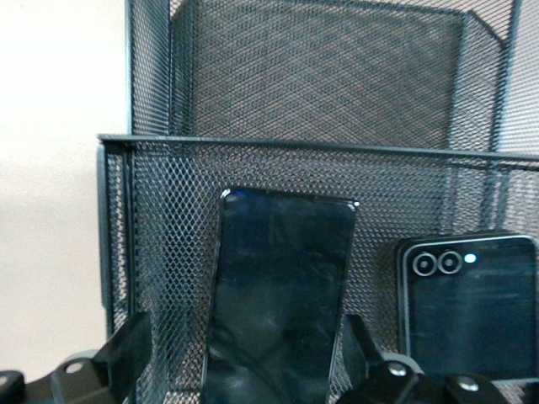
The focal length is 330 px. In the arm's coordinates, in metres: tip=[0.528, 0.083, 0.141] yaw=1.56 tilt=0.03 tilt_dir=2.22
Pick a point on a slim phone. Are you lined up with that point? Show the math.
Slim phone: pixel (283, 294)
Going straight down, the gripper lands at: (250, 311)
Offset right in the image: about 0.018 m
Offset up in the image: about 0.010 m
Image right, in the arm's axes = (cos(yaw), sin(yaw)) = (cos(1.56), sin(1.56)) = (0.011, 1.000)
Image up, in the arm's axes = (-sin(yaw), cos(yaw)) = (-1.000, 0.011)
Move = offset right * image right + offset up * image up = 0.018 * (0.011, 1.000) + 0.010 * (-1.000, 0.011) = (-0.010, 0.018) m
New position = tip + move = (0.528, 0.083) + (-0.010, 0.018) = (0.518, 0.101) m
Length of the move = sqrt((-0.010)^2 + 0.018^2) = 0.021 m
Lined up (within 0.02 m)? 0.021 >= 0.02, so no
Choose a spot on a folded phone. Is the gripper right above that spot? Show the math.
Folded phone: pixel (471, 294)
Going straight down, the gripper lands at: (250, 311)
Offset right in the image: about 0.117 m
Offset up in the image: about 0.009 m
Image right, in the arm's axes = (cos(yaw), sin(yaw)) = (cos(1.56), sin(1.56)) = (0.011, 1.000)
Image up, in the arm's axes = (-sin(yaw), cos(yaw)) = (-1.000, 0.011)
Move = offset right * image right + offset up * image up = 0.117 * (0.011, 1.000) + 0.009 * (-1.000, 0.011) = (-0.008, 0.117) m
New position = tip + move = (0.528, 0.083) + (-0.008, 0.117) = (0.520, 0.200) m
Length of the move = sqrt((-0.008)^2 + 0.117^2) = 0.117 m
Lined up (within 0.02 m)? 0.117 >= 0.02, so no
